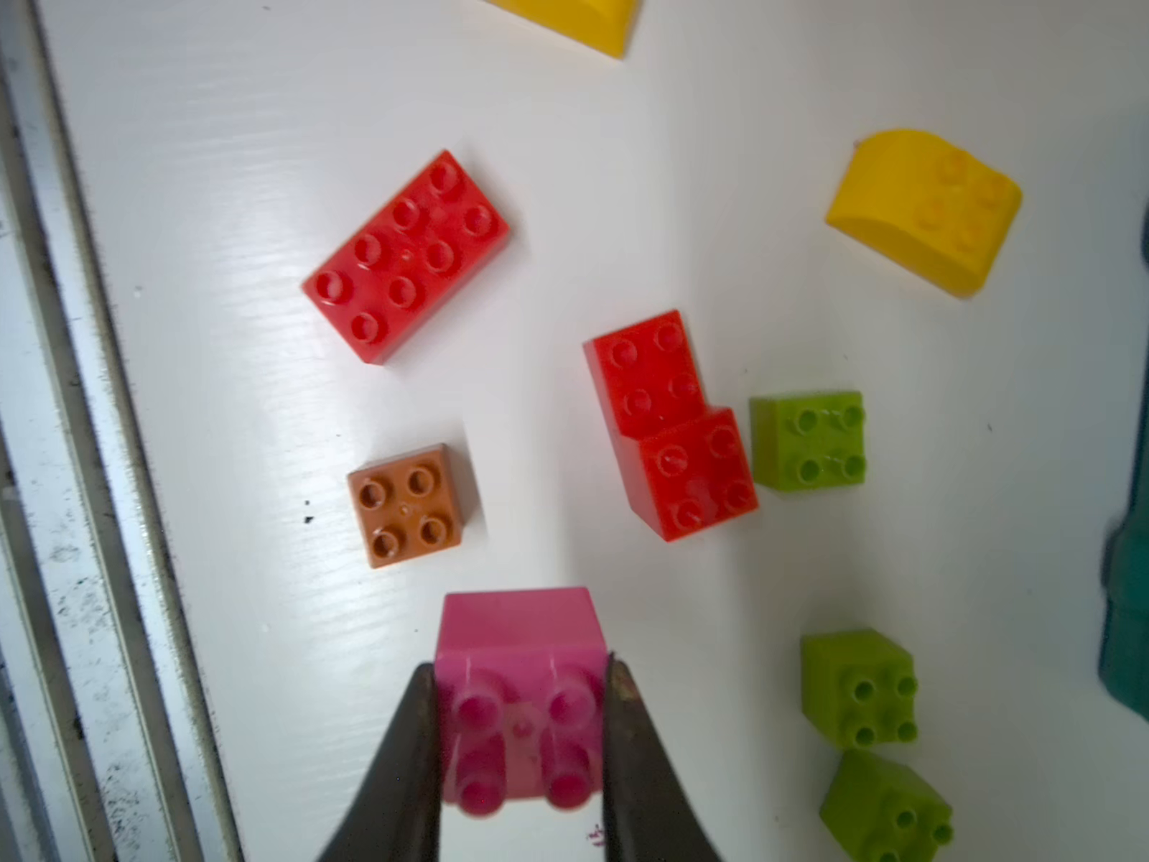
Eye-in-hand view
### When a scanner sweeps this picture from top to bottom, does it reach the brown square later than the pink square lego brick located at (x=516, y=633)?
Options: no | yes
no

### Suppose a depth-based mist overlay is applied to the picture. Which of the pink square lego brick located at (x=516, y=633) or the brown square would be hidden less by the mist?
Options: the brown square | the pink square lego brick
the pink square lego brick

### If a depth image from this camera shows near things brighter, would the pink square lego brick located at (x=516, y=633) appear darker than the long red brick located at (x=408, y=253)?
Options: yes | no
no

